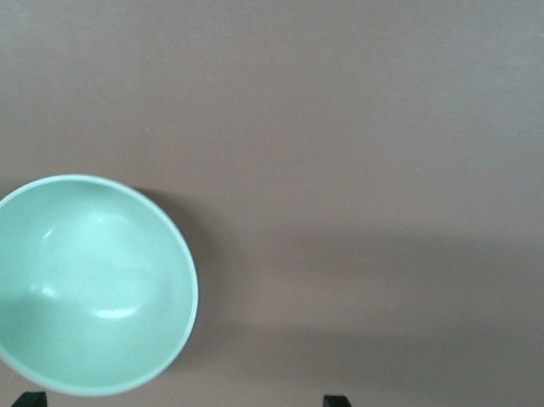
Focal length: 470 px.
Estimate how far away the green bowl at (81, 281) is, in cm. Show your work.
Real size ≈ 13.4 cm
Edges: (82, 176), (82, 394)
Size in pixels = 394 − 176 = 218 px
Distance = focal length × real size ÷ size in pixels = 470 × 13.4 ÷ 218 = 28.9 cm
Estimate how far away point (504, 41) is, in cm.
27.9
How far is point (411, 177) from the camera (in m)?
0.299
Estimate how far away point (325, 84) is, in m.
0.288
